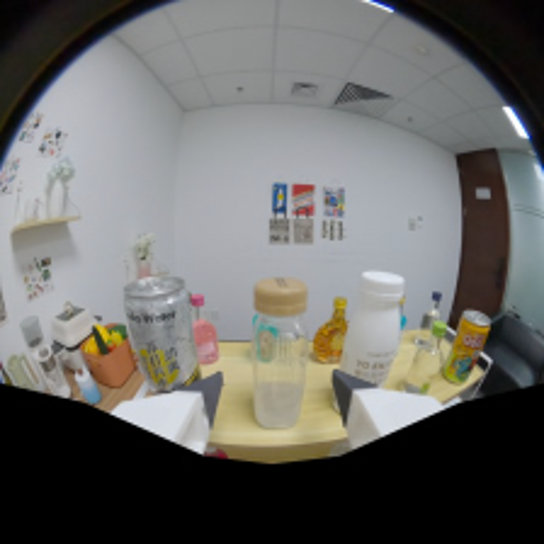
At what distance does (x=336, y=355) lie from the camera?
27.1 cm

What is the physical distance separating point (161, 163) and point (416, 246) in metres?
2.727

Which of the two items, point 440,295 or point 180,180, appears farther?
point 180,180

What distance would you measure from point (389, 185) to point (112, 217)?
243.1 centimetres

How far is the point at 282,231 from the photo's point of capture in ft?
6.373

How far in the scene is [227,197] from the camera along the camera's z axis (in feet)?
6.104

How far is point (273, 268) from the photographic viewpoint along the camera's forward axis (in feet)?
6.624

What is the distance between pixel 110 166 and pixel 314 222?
5.696 feet

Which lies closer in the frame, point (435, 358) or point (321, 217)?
point (435, 358)

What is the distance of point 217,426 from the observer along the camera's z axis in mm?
165

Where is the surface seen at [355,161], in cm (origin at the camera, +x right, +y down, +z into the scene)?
(83.9, -112.4, 179.6)

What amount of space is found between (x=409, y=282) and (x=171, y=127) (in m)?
3.010

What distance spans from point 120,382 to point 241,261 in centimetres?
158.0

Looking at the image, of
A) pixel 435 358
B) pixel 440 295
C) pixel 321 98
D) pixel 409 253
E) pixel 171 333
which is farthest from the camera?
pixel 409 253

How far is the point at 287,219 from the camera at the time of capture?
1919 millimetres

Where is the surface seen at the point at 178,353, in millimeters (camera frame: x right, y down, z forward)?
(-71, 61, 143)

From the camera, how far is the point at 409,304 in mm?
2166

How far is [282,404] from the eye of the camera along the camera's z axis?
0.508 feet

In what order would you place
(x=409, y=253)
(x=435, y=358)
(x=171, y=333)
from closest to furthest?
(x=171, y=333)
(x=435, y=358)
(x=409, y=253)

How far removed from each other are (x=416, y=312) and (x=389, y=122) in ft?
7.670

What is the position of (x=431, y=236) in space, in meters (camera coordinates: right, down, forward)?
(1.903, -0.440, 1.983)

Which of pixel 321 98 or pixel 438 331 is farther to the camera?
pixel 321 98

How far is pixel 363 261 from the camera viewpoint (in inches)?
79.73
